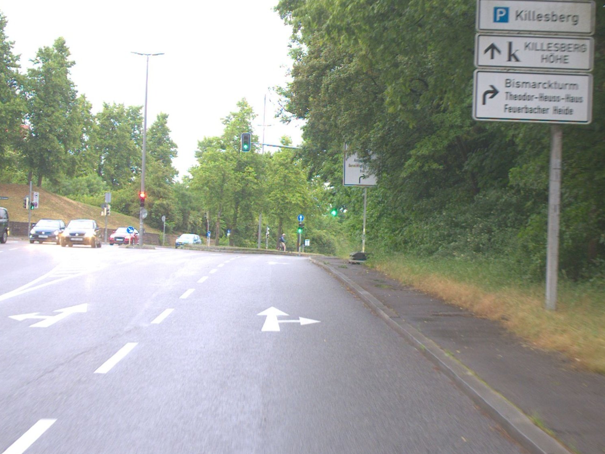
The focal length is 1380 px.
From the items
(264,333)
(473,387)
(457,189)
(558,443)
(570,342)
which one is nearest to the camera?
(558,443)

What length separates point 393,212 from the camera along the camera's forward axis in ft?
143

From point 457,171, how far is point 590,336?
2381 centimetres

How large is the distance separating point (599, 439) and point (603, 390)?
261 cm

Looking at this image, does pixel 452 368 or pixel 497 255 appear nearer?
pixel 452 368

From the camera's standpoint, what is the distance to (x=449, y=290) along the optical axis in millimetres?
24295

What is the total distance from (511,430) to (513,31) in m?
8.86

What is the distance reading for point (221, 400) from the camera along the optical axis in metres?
11.2

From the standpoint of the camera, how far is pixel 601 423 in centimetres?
934

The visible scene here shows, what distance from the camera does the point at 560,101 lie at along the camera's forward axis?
17596 mm

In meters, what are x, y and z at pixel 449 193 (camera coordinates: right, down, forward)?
(3.75, -0.85, 35.36)

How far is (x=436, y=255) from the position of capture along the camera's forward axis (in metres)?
33.4

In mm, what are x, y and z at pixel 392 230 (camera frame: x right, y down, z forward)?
(2961, 122, 45459)

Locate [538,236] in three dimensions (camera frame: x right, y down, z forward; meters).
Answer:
(4.33, 0.17, 25.46)

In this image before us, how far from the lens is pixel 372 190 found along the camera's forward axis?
5333 centimetres

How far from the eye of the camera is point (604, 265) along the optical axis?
81.8 feet

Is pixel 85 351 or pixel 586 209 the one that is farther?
pixel 586 209

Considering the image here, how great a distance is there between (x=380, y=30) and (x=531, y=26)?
2509 millimetres

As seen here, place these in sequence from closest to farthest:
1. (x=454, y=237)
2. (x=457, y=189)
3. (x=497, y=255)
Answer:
(x=497, y=255) → (x=454, y=237) → (x=457, y=189)

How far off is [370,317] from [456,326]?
10.2 ft

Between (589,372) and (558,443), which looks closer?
(558,443)

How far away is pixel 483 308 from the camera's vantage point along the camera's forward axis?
2135 cm

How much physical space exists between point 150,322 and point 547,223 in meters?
9.58
